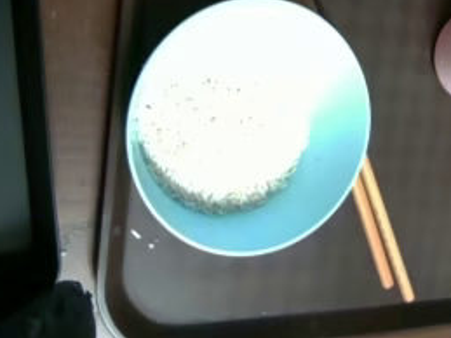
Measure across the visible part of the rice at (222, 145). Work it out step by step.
Real size ~ 7.0 cm
Opposite edges: (222, 77), (222, 213)
Apparent size = 213 - 77 = 136 px
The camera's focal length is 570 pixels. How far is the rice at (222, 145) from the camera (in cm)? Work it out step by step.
Depth = focal length * real size / apparent size = 570 * 7.0 / 136 = 29.3 cm
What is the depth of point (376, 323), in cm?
35.9
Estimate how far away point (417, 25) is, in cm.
34.5
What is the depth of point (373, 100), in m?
0.339
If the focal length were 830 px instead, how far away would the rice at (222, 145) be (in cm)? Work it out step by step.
Depth = focal length * real size / apparent size = 830 * 7.0 / 136 = 42.7 cm
